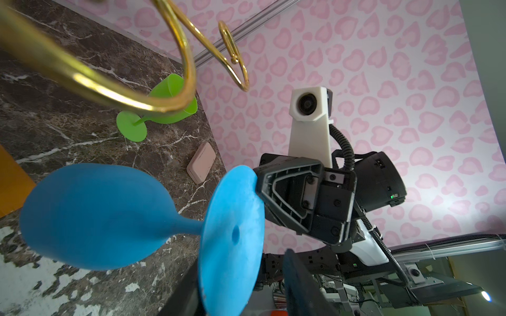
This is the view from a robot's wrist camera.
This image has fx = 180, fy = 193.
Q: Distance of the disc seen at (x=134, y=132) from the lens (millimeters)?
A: Approximately 426mm.
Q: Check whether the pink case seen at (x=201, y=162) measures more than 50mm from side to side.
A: yes
